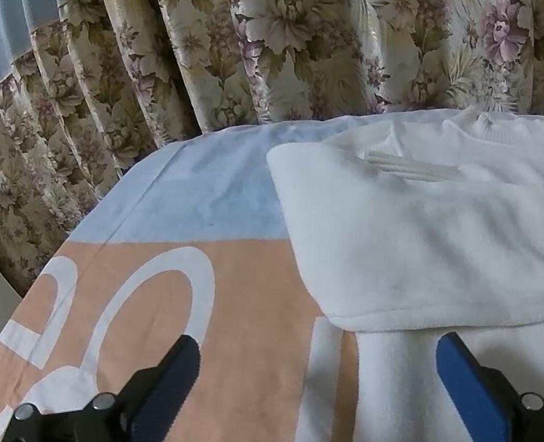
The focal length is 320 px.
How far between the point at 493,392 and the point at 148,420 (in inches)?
3.80

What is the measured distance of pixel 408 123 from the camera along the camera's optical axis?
1.003ft

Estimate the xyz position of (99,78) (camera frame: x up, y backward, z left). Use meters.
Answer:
(0.348, -0.639, 0.429)

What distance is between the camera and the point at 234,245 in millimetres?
235

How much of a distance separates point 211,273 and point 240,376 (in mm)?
86

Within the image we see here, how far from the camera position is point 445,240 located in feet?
0.526

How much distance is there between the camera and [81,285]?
0.249 meters

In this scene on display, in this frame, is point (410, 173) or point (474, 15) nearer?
point (410, 173)

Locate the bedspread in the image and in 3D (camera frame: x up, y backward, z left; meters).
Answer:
(192, 320), at (-0.060, -0.187, 0.051)

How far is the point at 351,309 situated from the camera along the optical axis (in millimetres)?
145

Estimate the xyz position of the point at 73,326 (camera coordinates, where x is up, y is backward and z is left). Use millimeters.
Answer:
(-79, -210, 163)

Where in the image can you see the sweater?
[471,237]

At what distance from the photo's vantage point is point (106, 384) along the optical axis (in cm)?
16.1

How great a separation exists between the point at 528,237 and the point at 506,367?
0.096 metres

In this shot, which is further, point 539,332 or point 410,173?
point 410,173

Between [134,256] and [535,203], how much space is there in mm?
326

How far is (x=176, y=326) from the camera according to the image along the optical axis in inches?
7.35

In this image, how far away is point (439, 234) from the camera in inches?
6.37

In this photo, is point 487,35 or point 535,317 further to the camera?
point 487,35
